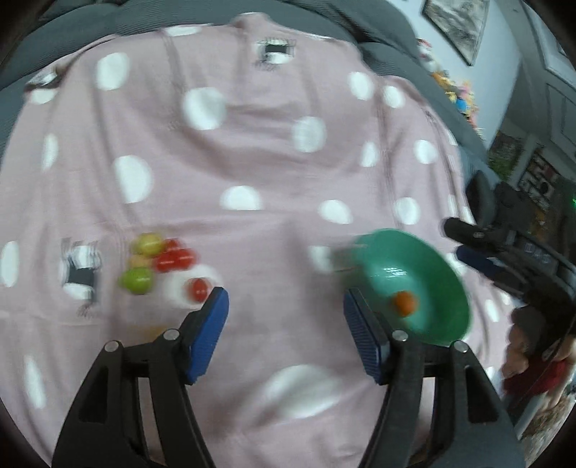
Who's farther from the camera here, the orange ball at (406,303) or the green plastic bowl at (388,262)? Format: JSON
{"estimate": "green plastic bowl"}
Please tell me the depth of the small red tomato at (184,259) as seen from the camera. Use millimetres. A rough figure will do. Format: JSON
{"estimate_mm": 262}
